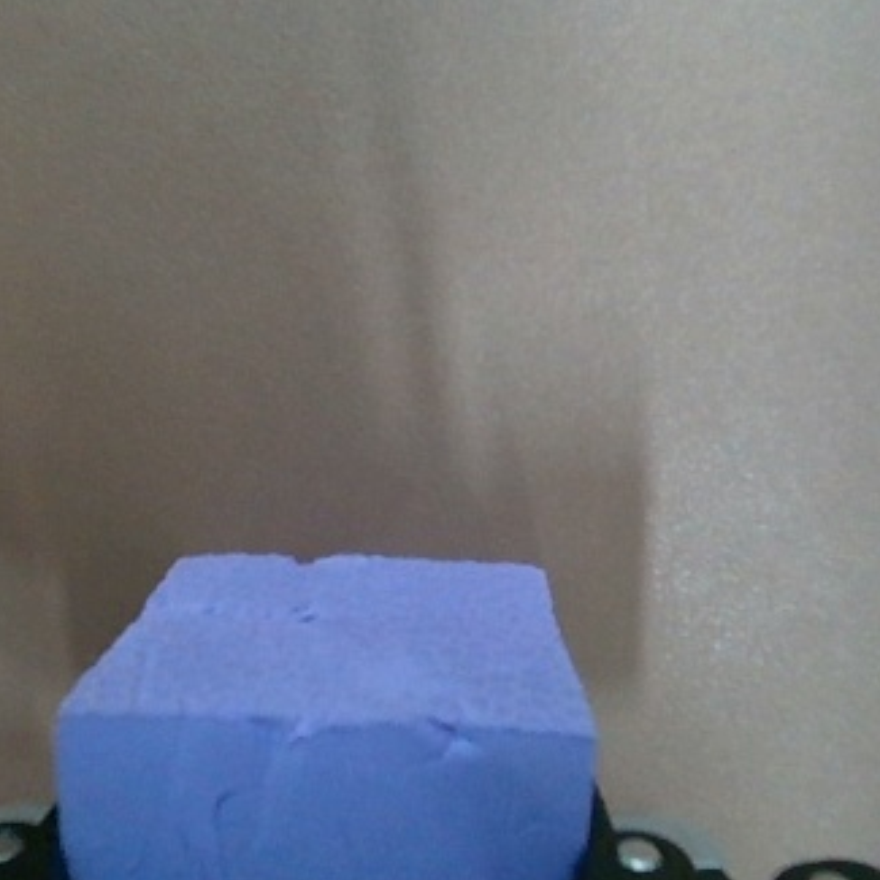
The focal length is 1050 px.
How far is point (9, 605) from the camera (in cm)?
16.9
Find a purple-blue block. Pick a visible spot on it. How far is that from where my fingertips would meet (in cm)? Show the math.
Where the fingertips would meet: at (348, 793), depth ~ 16.4 cm
Purple-blue block: at (326, 764), depth ~ 10.7 cm
Forward = object depth - fingertip depth = 10.7 - 16.4 = -5.7 cm
Right of the fingertips ~ 0.1 cm
Down from the fingertips ~ -2.5 cm
Straight-line distance = sqrt(forward**2 + right**2 + down**2) = sqrt((-5.7)**2 + 0.1**2 + (-2.5)**2) = 6.2 cm
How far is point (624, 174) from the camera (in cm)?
15.5
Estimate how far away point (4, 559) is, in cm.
16.7
